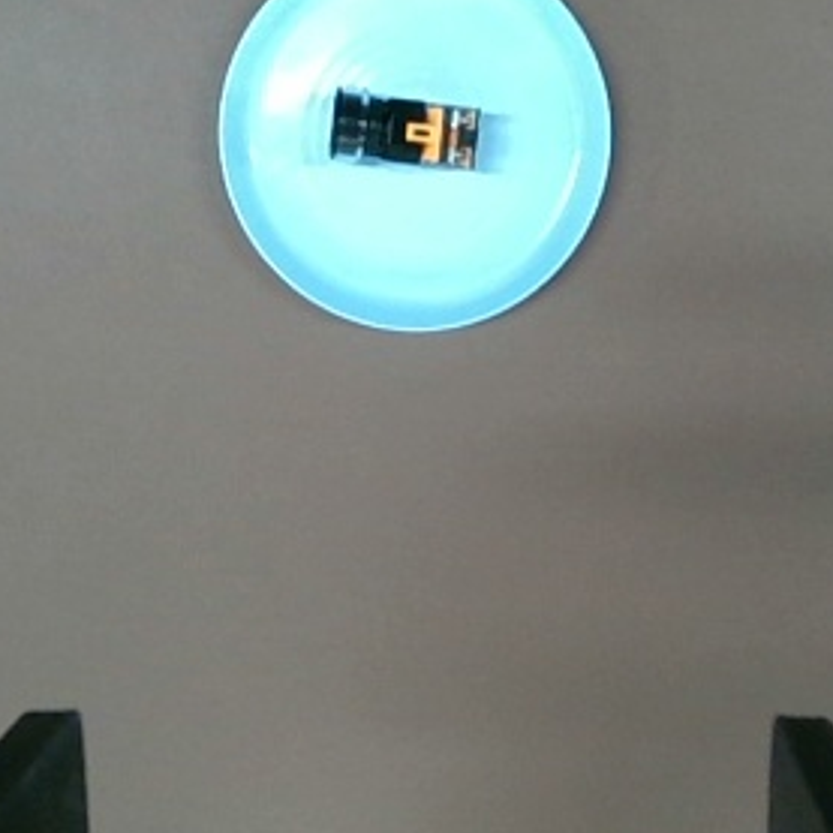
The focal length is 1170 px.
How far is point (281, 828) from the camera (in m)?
0.626
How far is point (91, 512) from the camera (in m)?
0.598
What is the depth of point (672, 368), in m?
0.589
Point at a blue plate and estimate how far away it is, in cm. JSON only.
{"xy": [434, 19], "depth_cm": 55.6}
